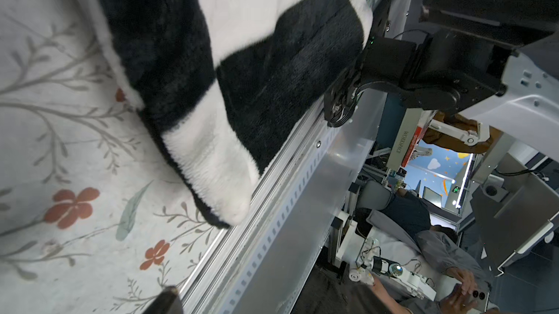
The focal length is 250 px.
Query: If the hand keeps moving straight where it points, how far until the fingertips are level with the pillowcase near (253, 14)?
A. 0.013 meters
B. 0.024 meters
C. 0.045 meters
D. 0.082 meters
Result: D
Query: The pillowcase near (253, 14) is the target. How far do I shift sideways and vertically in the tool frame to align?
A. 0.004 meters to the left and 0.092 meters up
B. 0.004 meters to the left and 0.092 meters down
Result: A
